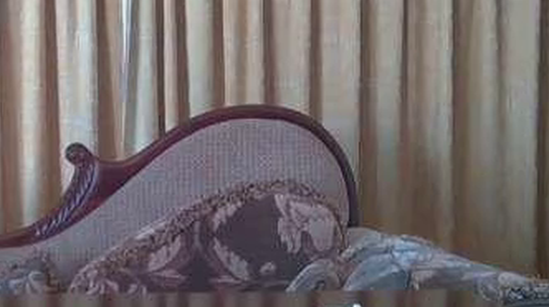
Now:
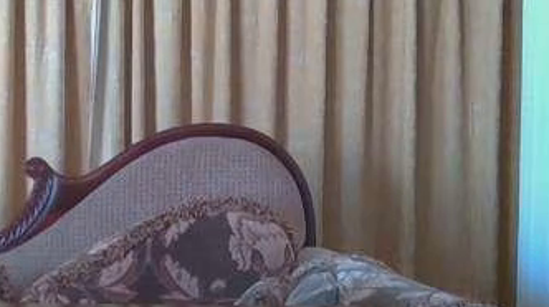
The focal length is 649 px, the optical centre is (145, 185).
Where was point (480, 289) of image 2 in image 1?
[520, 265]
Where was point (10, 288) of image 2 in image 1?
[57, 274]
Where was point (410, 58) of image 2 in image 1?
[446, 34]
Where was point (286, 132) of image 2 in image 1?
[321, 112]
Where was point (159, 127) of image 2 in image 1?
[194, 110]
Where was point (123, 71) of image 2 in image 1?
[155, 54]
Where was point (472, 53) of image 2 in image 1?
[508, 27]
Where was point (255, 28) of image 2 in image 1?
[287, 7]
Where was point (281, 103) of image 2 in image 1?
[316, 82]
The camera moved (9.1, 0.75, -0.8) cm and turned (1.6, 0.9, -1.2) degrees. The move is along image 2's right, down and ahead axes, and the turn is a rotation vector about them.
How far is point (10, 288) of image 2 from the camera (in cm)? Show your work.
Match in image 1: (57, 274)
Lens distortion: small
Without the rotation = (57, 274) rotated by (-1.6, -0.9, 1.2) degrees = (44, 291)
Shift in x = 44 - 10 = 34 px
Pixels from centre = 44 - 145 = -101 px
Depth = (focal length * move right - pixels from centre * move ahead) / shift = (649 * 9.1 - (-101) * (-0.8)) / 34 = (5905.9 - 80.8) / 34 = 5825.1 / 34 = 171.3 cm
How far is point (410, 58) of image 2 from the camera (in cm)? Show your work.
Match in image 1: (446, 34)
Lens distortion: small
Without the rotation = (446, 34) rotated by (-1.6, -0.9, 1.2) degrees = (435, 60)
Shift in x = 435 - 410 = 25 px
Pixels from centre = 435 - 145 = 290 px
Depth = (focal length * move right - pixels from centre * move ahead) / shift = (649 * 9.1 - 290 * (-0.8)) / 25 = (5905.9 - (-232)) / 25 = 6137.9 / 25 = 245.5 cm
